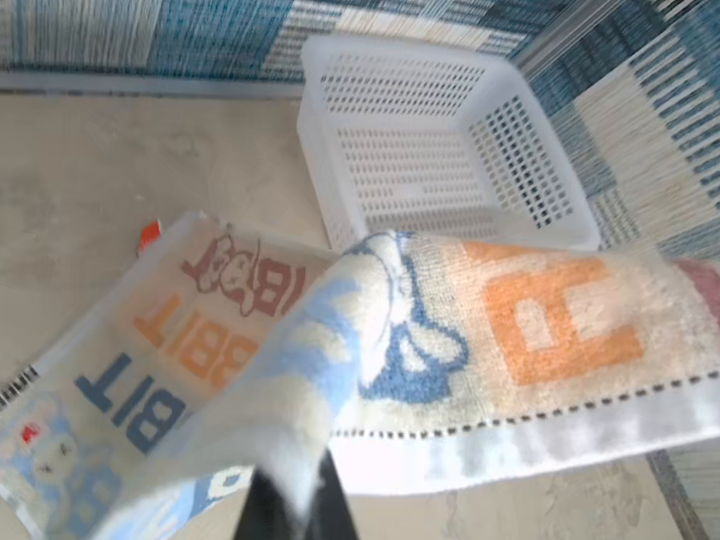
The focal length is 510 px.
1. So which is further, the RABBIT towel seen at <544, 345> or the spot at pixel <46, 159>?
The spot at pixel <46, 159>.
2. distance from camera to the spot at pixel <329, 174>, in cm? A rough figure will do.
About 52 centimetres.
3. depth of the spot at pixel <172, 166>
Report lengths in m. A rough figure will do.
About 0.49 metres.
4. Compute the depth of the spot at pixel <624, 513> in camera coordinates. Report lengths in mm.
About 657 millimetres.
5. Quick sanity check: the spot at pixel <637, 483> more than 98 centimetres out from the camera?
No.
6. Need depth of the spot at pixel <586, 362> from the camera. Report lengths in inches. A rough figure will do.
About 7 inches.
